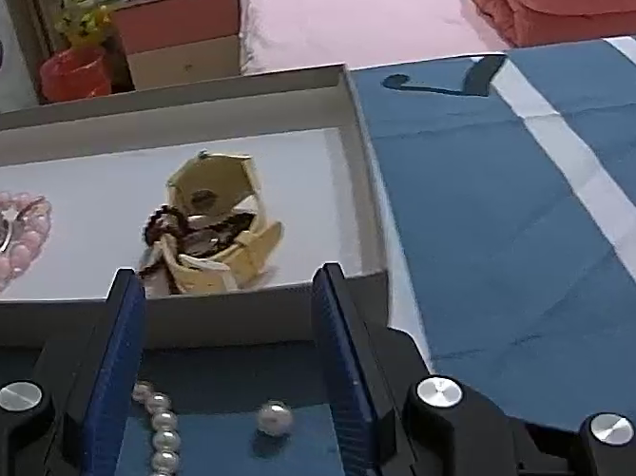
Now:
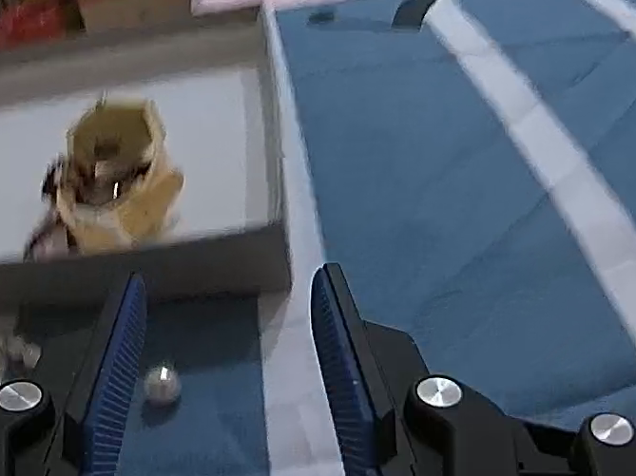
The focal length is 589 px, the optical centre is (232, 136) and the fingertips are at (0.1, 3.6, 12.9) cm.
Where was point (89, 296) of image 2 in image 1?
[198, 337]
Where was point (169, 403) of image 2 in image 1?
[280, 436]
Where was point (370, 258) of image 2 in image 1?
[455, 307]
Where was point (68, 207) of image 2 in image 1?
[172, 252]
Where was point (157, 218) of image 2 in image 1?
[259, 267]
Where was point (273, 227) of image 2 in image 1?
[371, 279]
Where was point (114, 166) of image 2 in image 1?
[210, 215]
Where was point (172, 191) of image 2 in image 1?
[273, 241]
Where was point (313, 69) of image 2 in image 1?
[394, 132]
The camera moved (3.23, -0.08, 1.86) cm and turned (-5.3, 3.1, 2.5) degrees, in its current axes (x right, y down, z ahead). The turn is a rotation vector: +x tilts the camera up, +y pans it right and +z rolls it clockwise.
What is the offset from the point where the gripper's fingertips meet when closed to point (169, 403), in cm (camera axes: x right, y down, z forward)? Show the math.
Same point in image 1: (280, 436)
Lens distortion: too large to triangulate
Depth by eye ≈ 18.5 cm
Right of the camera ≈ -2.1 cm
Down from the camera ≈ 9.1 cm
From the fingertips = (right, down, depth) − fingertips = (-2.1, 9.1, 18.5) − (0.1, 3.6, 12.9) = (-2.2, 5.5, 5.6) cm
Between the fingers? no
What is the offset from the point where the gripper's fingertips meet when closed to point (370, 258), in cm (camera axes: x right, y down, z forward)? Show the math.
Same point in image 1: (455, 307)
Lens distortion: too large to triangulate
Depth by eye ≈ 22.1 cm
Right of the camera ≈ 5.4 cm
Down from the camera ≈ 4.8 cm
From the fingertips = (right, down, depth) − fingertips = (5.4, 4.8, 22.1) − (0.1, 3.6, 12.9) = (5.3, 1.2, 9.2) cm
Between the fingers? no
